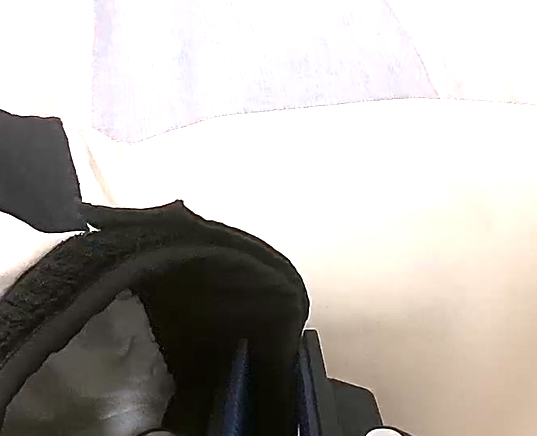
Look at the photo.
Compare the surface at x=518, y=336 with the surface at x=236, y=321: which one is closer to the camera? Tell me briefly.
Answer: The surface at x=236, y=321 sits closer.
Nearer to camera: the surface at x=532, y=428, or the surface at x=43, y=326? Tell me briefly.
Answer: Pretty sure it's the surface at x=43, y=326.
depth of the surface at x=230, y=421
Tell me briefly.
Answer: It's 8.0 cm away.
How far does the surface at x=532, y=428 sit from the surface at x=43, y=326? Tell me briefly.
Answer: My estimate is 16.2 cm.
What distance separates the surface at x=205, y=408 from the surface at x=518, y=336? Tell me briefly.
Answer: Looks like 12.6 cm.
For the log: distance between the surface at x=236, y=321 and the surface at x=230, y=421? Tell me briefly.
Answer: I get 2.8 cm.
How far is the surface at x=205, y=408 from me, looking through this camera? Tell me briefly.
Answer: 8.4 cm or so.
